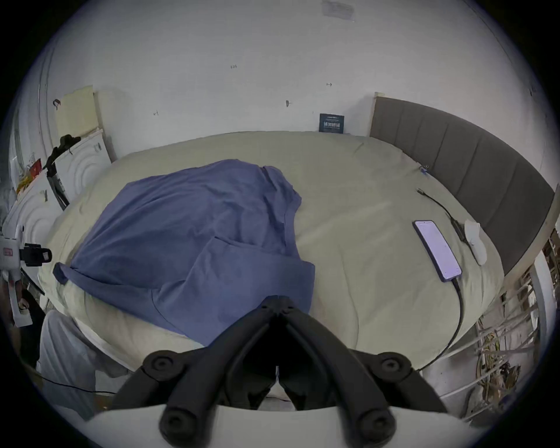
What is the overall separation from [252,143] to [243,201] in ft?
1.652

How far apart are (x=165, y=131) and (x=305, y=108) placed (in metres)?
1.041

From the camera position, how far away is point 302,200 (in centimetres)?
36.6

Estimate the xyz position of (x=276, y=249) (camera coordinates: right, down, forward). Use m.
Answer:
(-0.005, 0.039, 0.259)

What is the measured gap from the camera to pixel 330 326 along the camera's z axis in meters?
0.184

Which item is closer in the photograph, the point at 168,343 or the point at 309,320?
the point at 309,320

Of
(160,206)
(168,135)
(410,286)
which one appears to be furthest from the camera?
(168,135)

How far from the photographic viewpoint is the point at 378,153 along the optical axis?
0.596 meters

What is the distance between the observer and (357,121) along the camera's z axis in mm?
949

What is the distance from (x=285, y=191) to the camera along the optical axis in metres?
0.351

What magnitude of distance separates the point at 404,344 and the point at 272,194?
0.360m

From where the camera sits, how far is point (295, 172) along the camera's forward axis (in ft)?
1.519

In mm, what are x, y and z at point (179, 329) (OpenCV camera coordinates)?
(-134, 141, 166)

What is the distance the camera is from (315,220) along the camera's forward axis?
321 mm

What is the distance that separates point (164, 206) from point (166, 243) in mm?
130

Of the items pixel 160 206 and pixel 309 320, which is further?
pixel 160 206

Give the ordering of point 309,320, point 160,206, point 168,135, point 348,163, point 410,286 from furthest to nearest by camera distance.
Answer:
point 168,135 → point 348,163 → point 160,206 → point 410,286 → point 309,320

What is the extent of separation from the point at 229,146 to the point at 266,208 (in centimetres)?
53.1

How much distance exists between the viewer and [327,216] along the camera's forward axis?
327 mm

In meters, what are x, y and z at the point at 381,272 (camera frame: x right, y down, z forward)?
(0.168, 0.079, 0.235)

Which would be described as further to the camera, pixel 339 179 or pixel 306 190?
pixel 339 179

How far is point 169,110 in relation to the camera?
83.0 cm

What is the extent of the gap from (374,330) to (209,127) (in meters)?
1.301
